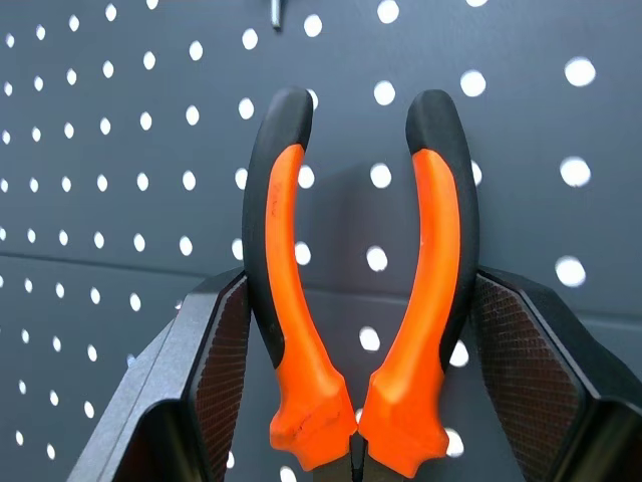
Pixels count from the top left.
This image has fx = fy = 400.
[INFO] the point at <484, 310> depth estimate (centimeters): 8.5
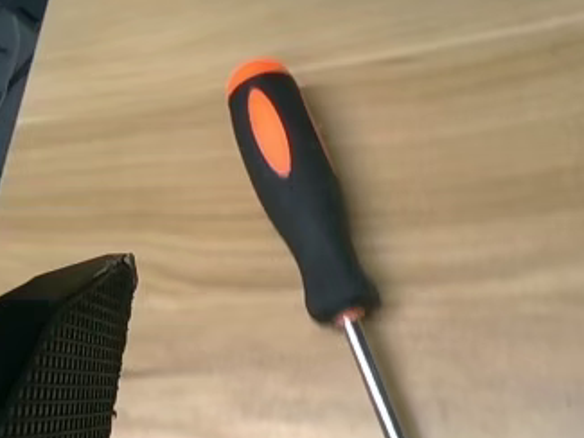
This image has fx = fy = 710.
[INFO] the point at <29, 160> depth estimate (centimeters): 27.9
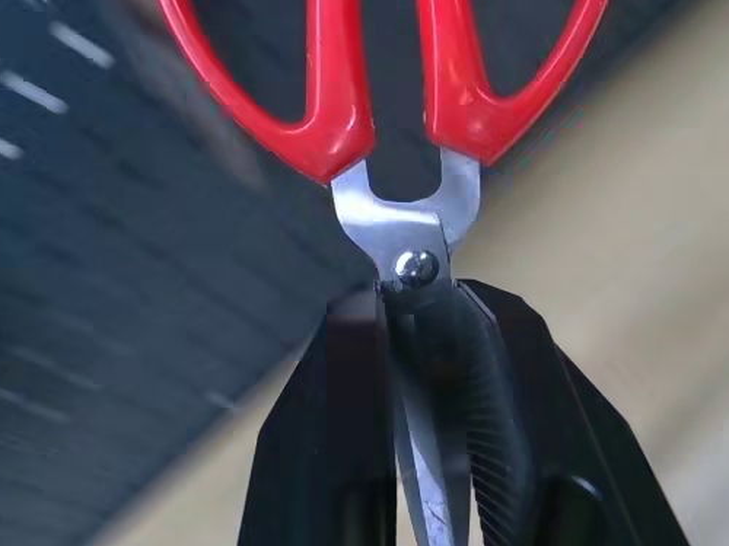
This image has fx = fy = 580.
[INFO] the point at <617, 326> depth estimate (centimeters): 22.6
